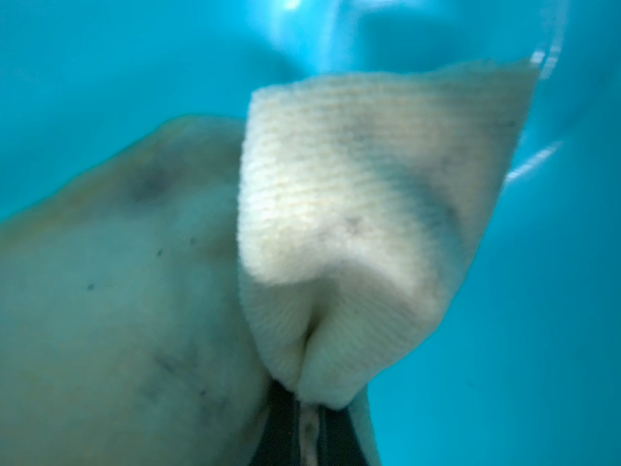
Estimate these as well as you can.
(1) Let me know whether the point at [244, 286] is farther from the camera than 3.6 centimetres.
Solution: yes
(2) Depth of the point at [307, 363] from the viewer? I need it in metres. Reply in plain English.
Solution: The z-distance from the camera to the point at [307, 363] is 0.08 metres.
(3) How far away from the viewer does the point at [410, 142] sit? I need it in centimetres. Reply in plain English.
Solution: The range from the camera to the point at [410, 142] is 6 centimetres.
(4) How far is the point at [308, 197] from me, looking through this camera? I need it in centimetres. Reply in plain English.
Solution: In camera coordinates, the point at [308, 197] has a depth of 6 centimetres.
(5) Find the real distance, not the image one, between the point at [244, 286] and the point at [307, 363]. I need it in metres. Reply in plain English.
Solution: The Euclidean distance from the point at [244, 286] to the point at [307, 363] measures 0.03 metres.
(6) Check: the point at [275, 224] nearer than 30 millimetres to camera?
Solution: no
